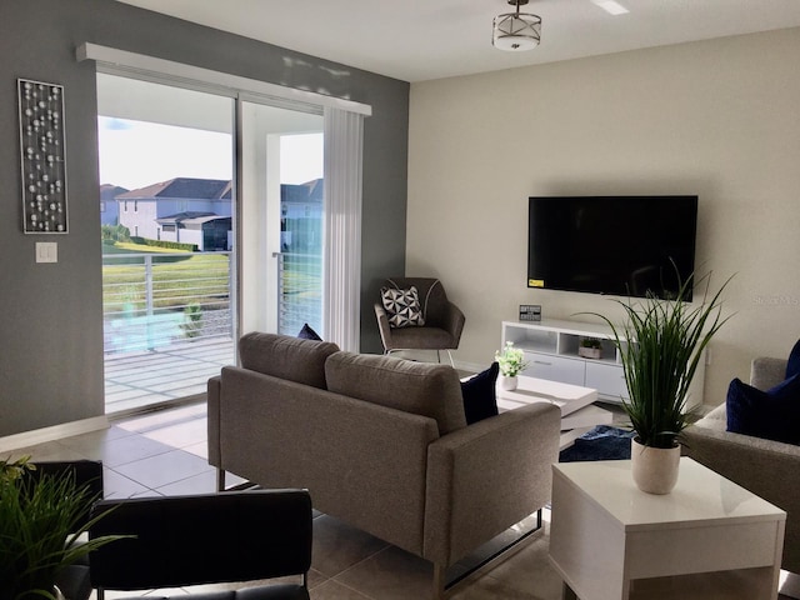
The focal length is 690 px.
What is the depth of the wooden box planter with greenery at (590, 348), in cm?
536.3
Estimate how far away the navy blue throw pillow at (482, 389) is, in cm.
274.8
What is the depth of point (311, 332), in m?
3.36
